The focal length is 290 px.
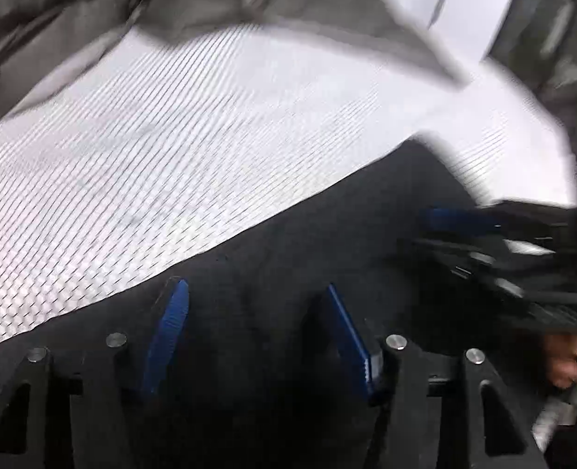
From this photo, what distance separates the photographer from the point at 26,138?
24.9 centimetres

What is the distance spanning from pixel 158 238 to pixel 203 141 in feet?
0.437

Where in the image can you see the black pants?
[309,235]

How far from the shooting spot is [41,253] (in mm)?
191

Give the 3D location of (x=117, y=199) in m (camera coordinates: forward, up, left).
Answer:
(0.238, 0.031, 0.162)

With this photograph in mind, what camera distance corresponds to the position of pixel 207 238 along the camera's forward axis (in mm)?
234

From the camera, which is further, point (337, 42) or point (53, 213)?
point (337, 42)

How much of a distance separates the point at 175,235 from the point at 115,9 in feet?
1.484

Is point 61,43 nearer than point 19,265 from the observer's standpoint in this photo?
No

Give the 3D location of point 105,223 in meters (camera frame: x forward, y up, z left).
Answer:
(0.223, 0.007, 0.165)

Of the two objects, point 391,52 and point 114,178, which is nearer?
point 114,178

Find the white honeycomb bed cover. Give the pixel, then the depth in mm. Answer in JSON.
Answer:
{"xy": [123, 175], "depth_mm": 255}

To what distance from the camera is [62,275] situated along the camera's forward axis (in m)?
0.188

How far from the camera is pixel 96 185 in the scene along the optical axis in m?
0.243

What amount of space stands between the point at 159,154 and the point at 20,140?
22.4 cm

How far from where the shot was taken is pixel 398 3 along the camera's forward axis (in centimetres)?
174.4

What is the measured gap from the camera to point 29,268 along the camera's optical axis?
7.08 inches

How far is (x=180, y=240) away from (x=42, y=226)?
5.86 inches

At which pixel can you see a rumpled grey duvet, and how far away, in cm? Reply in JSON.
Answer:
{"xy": [53, 12], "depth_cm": 22.7}

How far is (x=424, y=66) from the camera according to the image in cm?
53.0
